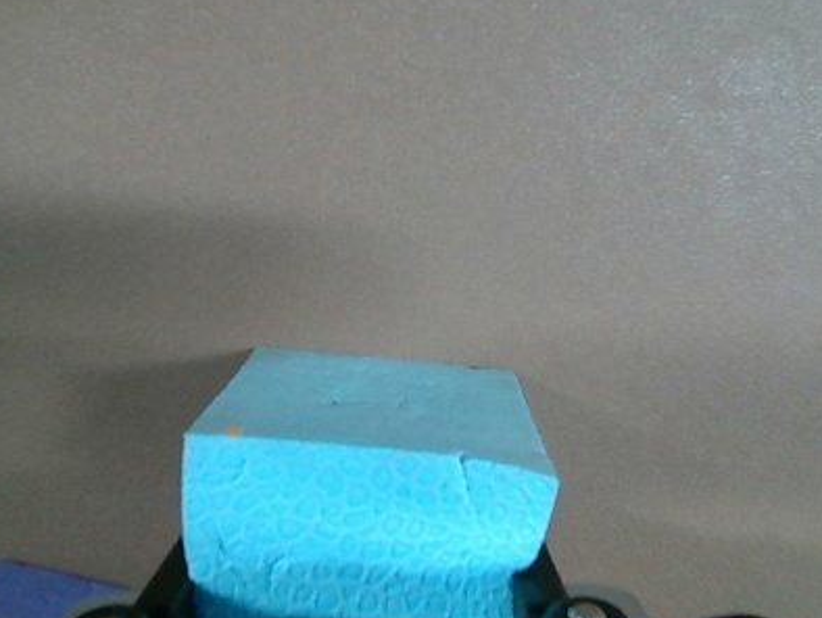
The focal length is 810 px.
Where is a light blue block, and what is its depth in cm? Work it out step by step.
Location: (368, 500)
Opposite edges: (186, 545), (539, 545)
Size in pixels = 539 - 186 = 353 px
True size ≈ 5.4 cm
Distance = focal length · true size / size in pixels = 810 · 5.4 / 353 = 12.4 cm
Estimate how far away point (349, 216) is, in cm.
18.1
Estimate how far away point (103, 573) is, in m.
0.182
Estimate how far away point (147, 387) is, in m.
0.182
